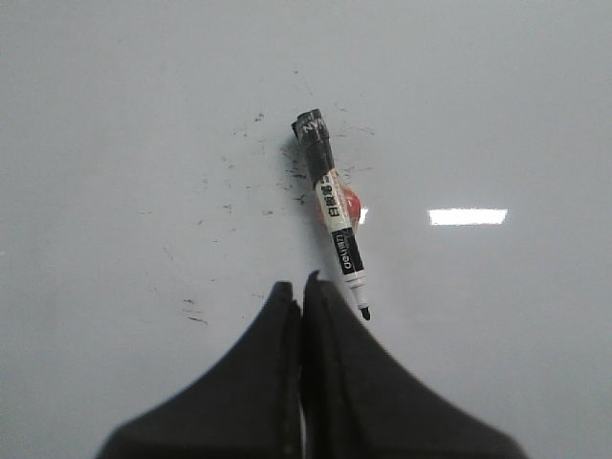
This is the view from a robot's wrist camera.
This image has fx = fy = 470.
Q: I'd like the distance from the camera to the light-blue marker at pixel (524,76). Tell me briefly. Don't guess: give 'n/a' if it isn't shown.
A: n/a
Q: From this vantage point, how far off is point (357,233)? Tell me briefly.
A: Point (357,233) sits 32 cm from the camera.
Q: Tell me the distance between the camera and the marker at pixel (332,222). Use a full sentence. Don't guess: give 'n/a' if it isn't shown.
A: The distance from the camera to the marker at pixel (332,222) comes out to 30 cm.
